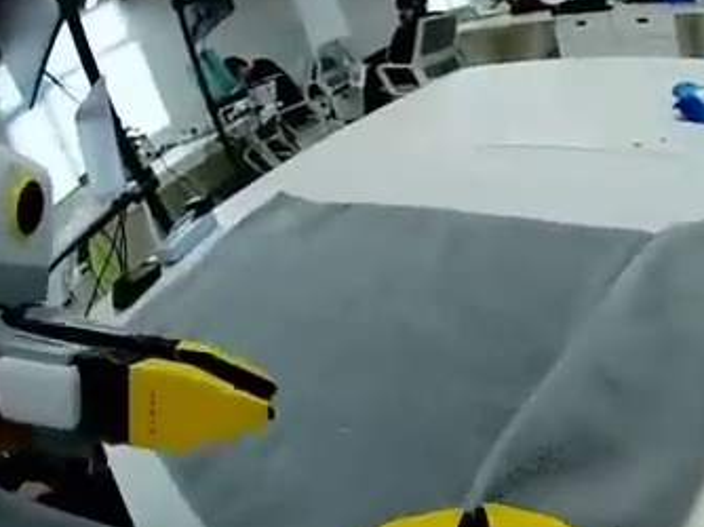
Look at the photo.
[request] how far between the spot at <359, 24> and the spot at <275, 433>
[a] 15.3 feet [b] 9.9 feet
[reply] a
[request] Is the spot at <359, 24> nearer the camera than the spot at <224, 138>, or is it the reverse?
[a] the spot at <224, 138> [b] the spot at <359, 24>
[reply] a
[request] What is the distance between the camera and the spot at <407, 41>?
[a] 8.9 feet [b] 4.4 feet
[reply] a
